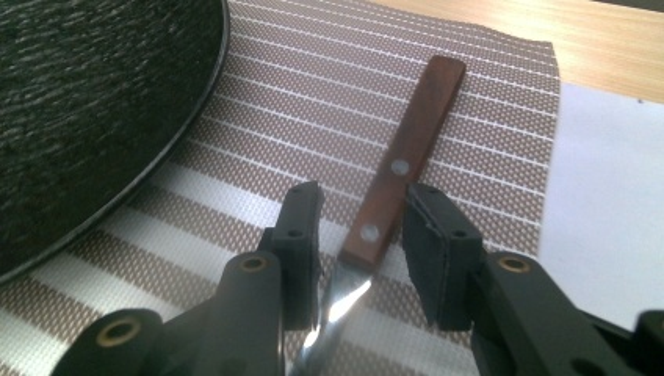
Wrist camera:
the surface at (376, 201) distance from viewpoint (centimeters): 11.3
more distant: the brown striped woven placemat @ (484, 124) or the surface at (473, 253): brown striped woven placemat @ (484, 124)
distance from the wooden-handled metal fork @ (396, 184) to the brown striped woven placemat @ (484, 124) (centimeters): 5.0
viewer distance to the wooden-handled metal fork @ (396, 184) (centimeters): 11.5
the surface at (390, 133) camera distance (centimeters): 13.5
